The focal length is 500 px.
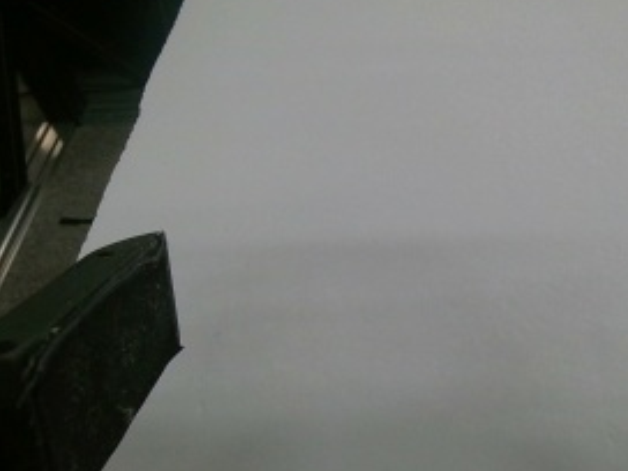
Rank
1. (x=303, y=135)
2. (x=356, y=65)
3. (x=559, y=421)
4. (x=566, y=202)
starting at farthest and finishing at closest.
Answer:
(x=356, y=65) → (x=303, y=135) → (x=566, y=202) → (x=559, y=421)

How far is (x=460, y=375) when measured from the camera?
0.133 meters

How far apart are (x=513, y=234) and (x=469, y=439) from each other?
7.1 centimetres

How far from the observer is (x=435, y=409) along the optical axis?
5.04 inches

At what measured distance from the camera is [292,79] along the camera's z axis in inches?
9.16

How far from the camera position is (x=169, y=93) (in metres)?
0.234

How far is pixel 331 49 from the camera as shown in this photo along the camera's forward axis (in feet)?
0.806

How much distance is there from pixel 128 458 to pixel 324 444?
0.050 meters

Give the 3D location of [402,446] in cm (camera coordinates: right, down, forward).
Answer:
(2.2, 5.3, 12.3)

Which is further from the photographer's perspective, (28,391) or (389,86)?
(389,86)

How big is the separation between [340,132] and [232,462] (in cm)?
13.0

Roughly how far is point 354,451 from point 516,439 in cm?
4.1

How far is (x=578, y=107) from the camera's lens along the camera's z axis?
0.202 meters

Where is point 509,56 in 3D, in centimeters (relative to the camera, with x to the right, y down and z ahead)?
(9.3, -8.5, 23.0)

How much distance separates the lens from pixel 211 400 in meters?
0.138

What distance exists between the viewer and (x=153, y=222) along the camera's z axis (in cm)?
18.4

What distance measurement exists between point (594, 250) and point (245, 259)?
0.114 meters

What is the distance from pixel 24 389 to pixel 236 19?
24.8 cm

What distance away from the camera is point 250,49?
0.825ft

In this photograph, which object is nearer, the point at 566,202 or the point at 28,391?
the point at 28,391

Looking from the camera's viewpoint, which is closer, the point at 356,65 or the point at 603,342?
the point at 603,342

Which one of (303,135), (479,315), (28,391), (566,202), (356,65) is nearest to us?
(28,391)

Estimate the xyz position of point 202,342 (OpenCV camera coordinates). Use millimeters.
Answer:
(-32, 31, 151)
